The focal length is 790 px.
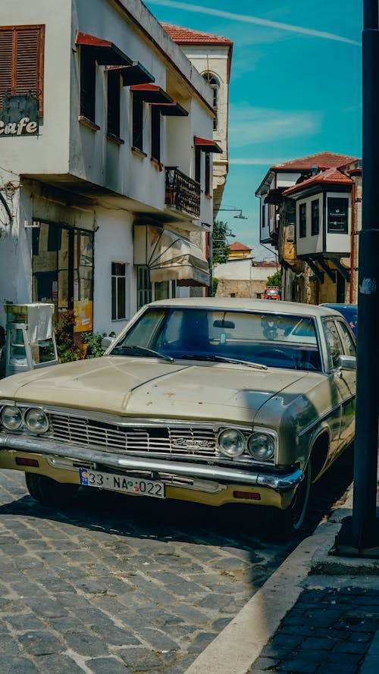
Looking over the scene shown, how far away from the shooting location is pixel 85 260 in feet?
53.6

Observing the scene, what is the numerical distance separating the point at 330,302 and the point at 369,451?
4041cm

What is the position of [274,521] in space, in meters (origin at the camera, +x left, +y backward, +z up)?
(-0.56, -5.14, -1.20)

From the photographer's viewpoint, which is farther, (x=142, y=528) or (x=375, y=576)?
(x=142, y=528)

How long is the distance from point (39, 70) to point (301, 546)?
1036cm

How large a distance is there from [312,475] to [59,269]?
1034cm

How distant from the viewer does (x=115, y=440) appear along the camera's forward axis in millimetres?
5043

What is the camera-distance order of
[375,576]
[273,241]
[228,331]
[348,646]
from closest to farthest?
[348,646] → [375,576] → [228,331] → [273,241]

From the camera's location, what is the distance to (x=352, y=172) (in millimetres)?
40469

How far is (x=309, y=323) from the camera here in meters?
6.61

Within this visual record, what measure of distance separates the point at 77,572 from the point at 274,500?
1238 millimetres

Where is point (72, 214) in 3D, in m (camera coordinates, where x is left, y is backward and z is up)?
(2.30, -15.51, 2.40)

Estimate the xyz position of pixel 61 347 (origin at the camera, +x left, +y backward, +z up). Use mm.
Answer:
(2367, -14531, -195)

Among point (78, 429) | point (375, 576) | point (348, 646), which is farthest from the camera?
point (78, 429)

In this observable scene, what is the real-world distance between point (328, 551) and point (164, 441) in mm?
1190

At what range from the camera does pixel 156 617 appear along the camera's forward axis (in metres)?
3.92

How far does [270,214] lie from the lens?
6462cm

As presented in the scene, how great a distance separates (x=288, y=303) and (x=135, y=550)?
2934mm

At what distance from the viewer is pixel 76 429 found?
17.0 feet

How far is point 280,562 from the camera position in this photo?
15.9ft

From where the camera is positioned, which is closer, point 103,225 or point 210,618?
point 210,618

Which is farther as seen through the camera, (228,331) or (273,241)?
(273,241)

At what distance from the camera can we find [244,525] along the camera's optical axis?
5.52m
